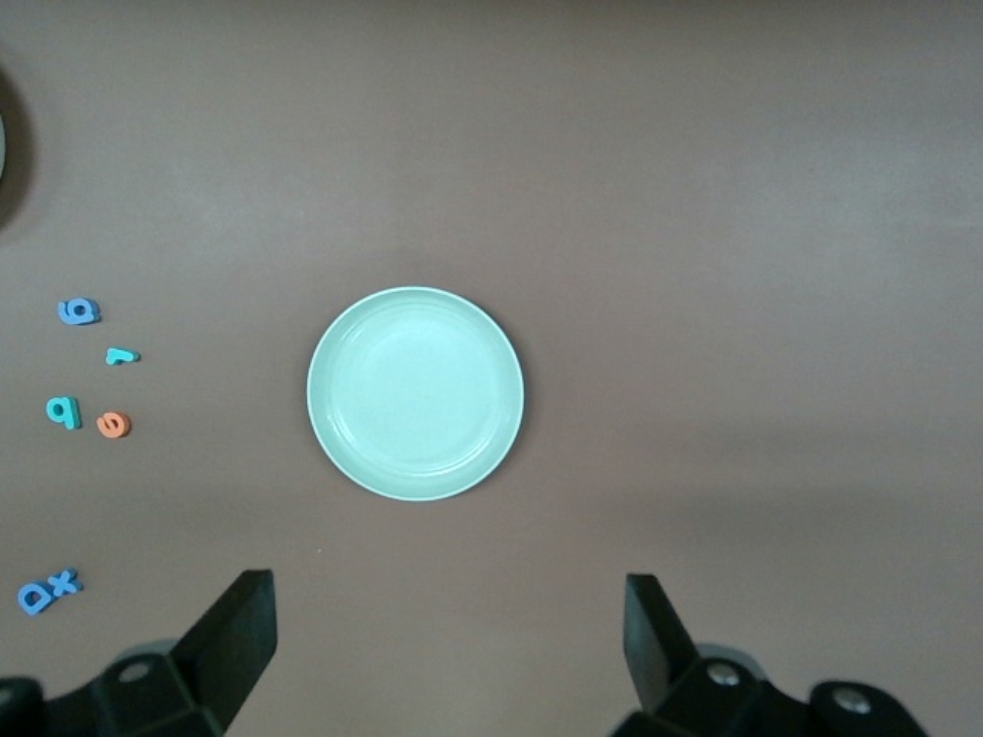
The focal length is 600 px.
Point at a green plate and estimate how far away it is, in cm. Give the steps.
Position in the image: (415, 376)
Opposite edges: (307, 393), (522, 393)
Span in pixels = 522 - 307 = 215 px
Actual span: about 19.9 cm
Distance = focal length * actual span / span in pixels = 600 * 19.9 / 215 = 55.5 cm
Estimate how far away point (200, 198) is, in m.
0.552
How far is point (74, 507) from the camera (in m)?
0.596
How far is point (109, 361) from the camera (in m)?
0.569
